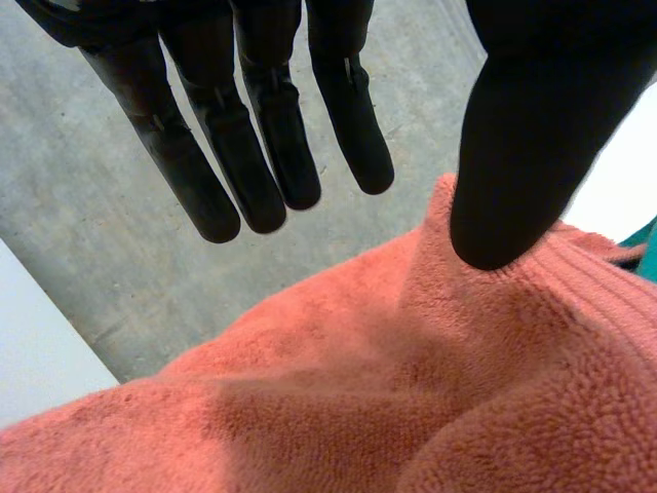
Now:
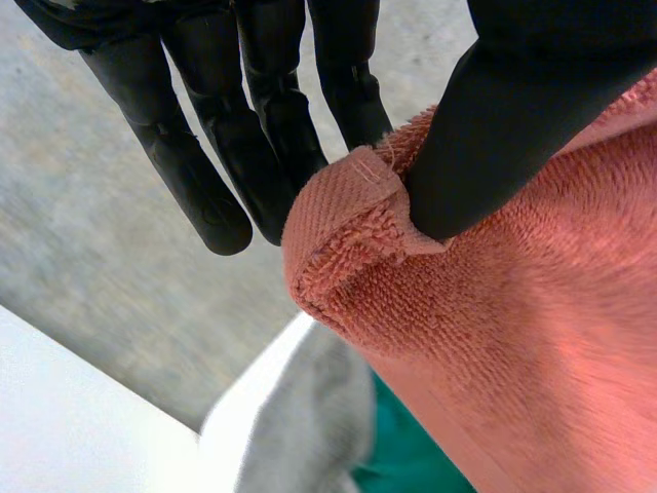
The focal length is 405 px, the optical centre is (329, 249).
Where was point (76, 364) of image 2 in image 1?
[39, 301]
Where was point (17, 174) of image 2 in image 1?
[38, 50]
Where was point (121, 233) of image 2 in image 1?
[140, 150]
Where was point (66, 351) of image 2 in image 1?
[32, 283]
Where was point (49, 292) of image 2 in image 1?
[35, 203]
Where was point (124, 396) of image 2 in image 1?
[87, 363]
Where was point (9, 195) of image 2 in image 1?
[22, 73]
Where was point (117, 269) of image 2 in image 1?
[124, 194]
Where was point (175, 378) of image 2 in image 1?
[161, 359]
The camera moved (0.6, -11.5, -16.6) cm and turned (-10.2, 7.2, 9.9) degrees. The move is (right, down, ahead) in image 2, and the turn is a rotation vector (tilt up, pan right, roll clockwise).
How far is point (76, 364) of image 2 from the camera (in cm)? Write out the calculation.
Same point in image 1: (39, 301)
Lens distortion: small
With the camera's turn undone = (39, 301) rotated by (10.2, -7.2, -9.9) degrees = (-30, 288)
Disparity in x = -30 - 76 = -106 px
Pixels from centre = -30 - 329 = -359 px
Depth = (focal length * move right - pixels from centre * move ahead) / disparity = (405 * 0.6 - (-359) * (-16.6)) / (-106) = (243 - 5959.4) / (-106) = -5716.4 / (-106) = 53.9 cm
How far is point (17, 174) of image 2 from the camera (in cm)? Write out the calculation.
Same point in image 1: (38, 50)
Lens distortion: small
With the camera's turn undone = (38, 50) rotated by (10.2, -7.2, -9.9) degrees = (-133, -7)
Disparity in y = -7 - 174 = -181 px
Pixels from centre = -7 - 249 = -256 px
Depth = (focal length * move down - pixels from centre * move ahead) / disparity = (405 * (-11.5) - (-256) * (-16.6)) / (-181) = (-4657.5 - 4249.6) / (-181) = -8907.1 / (-181) = 49.2 cm
